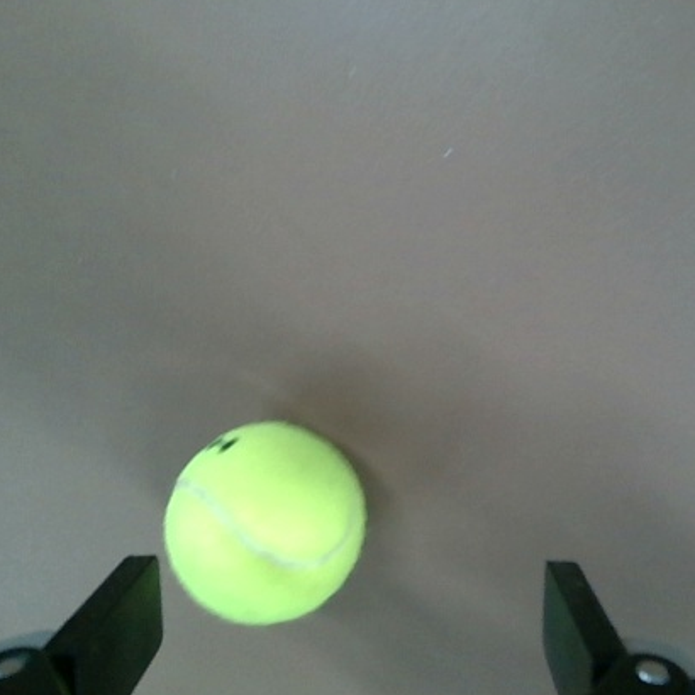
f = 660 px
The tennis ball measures 0.06 metres across.
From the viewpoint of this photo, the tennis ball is 0.19 metres away.
